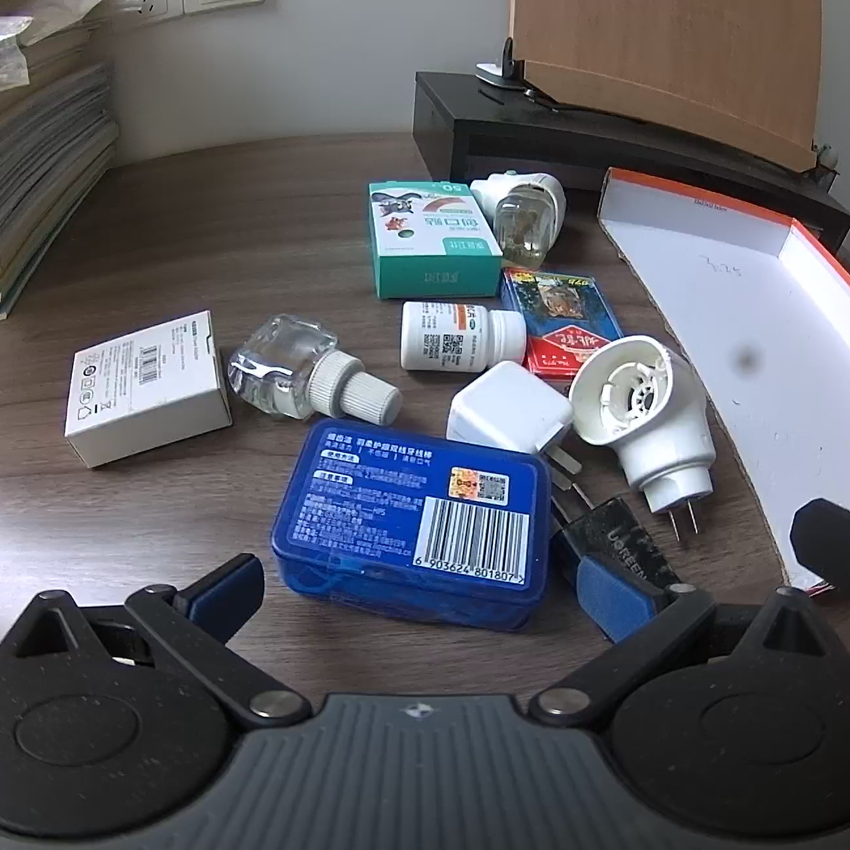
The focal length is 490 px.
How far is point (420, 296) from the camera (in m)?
0.274
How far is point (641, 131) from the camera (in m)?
0.333
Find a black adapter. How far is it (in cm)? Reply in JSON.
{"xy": [621, 540], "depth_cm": 16.9}
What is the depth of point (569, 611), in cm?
17.3
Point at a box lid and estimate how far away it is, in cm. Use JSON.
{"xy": [778, 367], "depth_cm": 27.1}
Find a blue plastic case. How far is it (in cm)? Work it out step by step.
Location: (415, 517)
Edge pixels: (282, 501), (548, 552)
Apparent size = √((548 − 282)² + (552 − 501)²) = 271 px
Real size ≈ 8.8 cm
Distance from the camera = focal length × real size ÷ apparent size = 490 × 8.8 ÷ 271 = 15.9 cm
